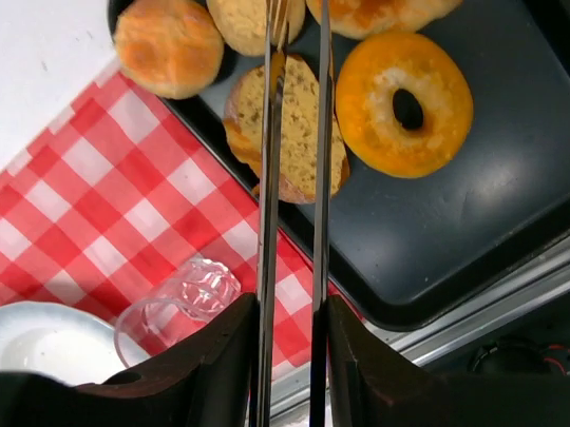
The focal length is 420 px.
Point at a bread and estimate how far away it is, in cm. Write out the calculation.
Location: (169, 46)
Edge pixels: (116, 49), (223, 49)
Apparent span = 223 − 116 = 107 px
Physical span ≈ 6.7 cm
Depth = focal length × physical span / apparent span = 420 × 6.7 / 107 = 26.3 cm
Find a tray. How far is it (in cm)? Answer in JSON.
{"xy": [545, 162], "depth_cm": 30.9}
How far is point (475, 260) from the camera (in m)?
0.344
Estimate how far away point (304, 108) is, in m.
0.287
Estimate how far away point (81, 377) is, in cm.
42.7
